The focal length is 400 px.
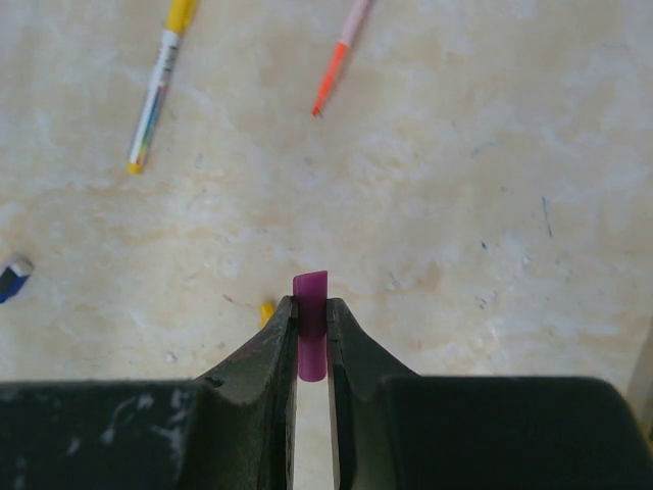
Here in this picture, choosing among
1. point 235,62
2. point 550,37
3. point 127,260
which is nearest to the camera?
point 550,37

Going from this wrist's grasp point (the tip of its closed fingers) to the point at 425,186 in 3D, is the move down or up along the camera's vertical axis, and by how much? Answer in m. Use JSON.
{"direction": "up", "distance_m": 0.059}

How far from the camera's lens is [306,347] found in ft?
0.470

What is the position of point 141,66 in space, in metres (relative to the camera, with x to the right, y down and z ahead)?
(-0.131, -0.129, 0.281)

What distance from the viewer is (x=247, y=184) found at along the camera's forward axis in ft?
0.892

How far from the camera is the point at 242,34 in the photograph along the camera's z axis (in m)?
0.264

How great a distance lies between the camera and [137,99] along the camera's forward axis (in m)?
0.284

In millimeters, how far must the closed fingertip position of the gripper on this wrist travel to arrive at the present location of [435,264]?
125

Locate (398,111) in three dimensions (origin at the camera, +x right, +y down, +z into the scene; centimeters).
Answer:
(4.5, -8.5, 24.7)

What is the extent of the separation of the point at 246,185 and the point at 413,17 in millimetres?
148

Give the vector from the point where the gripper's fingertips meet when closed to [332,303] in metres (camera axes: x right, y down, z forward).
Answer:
(0.006, -0.001, -0.013)

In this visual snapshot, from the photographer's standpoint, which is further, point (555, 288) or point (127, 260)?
point (127, 260)

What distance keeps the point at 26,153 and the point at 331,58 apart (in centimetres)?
24.8

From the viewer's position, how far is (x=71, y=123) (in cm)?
29.7

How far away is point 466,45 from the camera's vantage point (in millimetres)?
236

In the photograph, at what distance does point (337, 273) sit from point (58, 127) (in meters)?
0.239

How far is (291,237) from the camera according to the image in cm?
26.9

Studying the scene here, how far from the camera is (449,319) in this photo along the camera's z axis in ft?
0.827

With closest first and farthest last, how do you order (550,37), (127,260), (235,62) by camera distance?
(550,37), (235,62), (127,260)

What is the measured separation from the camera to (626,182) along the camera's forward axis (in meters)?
0.225

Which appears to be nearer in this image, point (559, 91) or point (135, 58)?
point (559, 91)

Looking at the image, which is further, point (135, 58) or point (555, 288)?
point (135, 58)

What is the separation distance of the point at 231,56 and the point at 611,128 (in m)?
0.237

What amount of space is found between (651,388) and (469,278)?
0.120 m

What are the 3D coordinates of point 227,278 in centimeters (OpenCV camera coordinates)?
(-7.0, 2.1, 28.1)

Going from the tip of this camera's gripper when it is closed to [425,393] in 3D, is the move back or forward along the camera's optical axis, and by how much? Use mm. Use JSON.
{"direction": "back", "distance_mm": 115}

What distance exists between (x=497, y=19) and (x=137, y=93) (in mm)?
242
